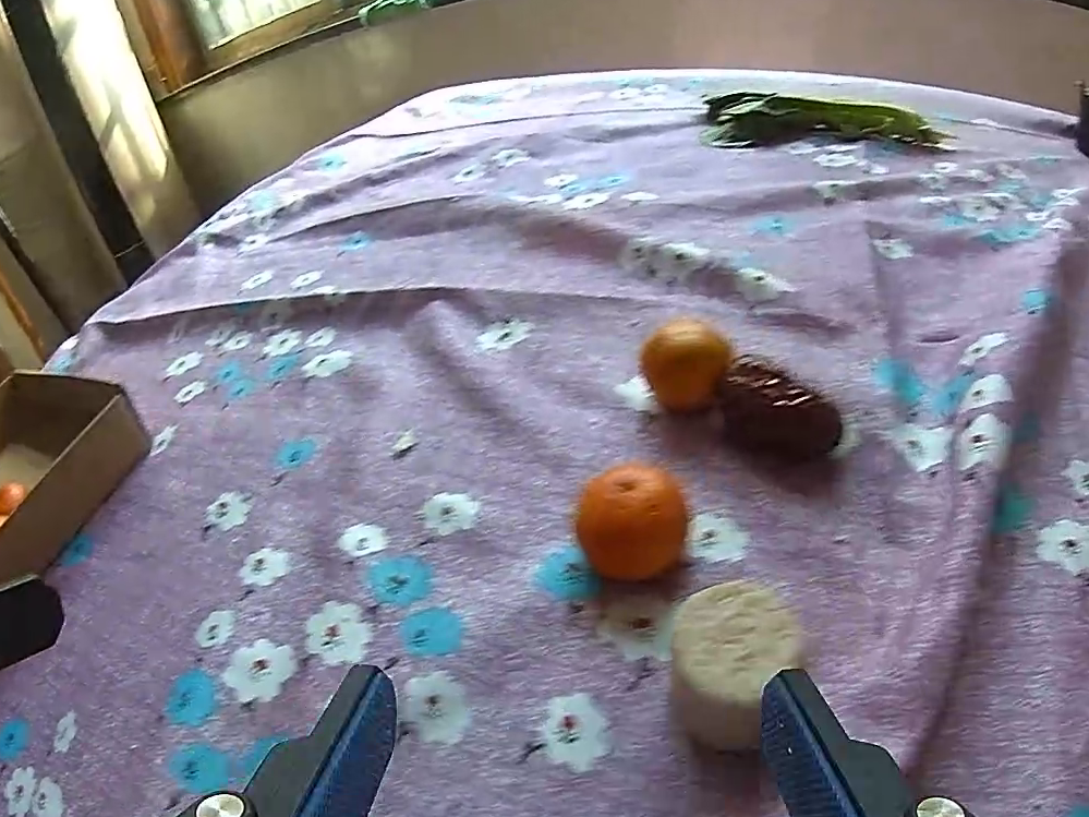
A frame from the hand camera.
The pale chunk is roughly 3.0 cm across.
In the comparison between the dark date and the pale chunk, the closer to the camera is the pale chunk.
